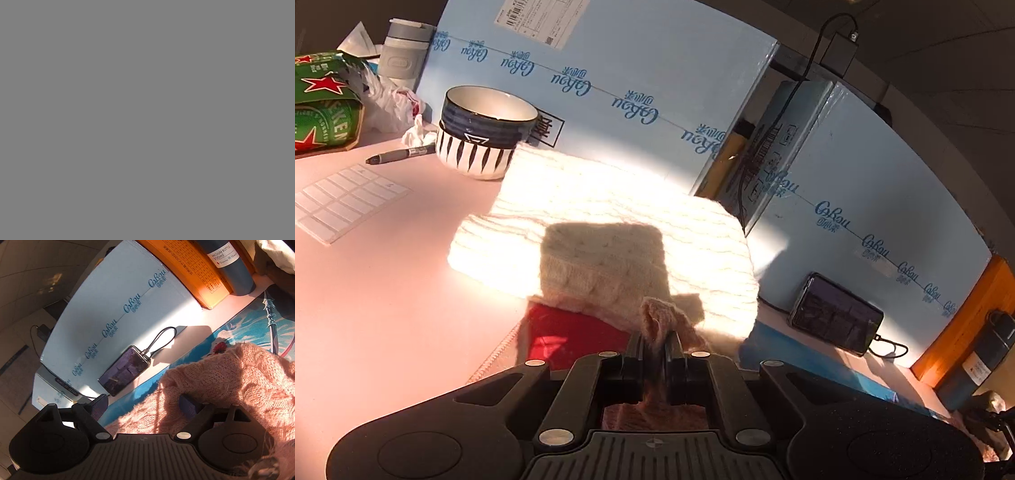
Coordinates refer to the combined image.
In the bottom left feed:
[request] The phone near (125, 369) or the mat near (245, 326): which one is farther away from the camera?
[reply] the phone
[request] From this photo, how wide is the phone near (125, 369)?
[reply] roughly 7.0 cm
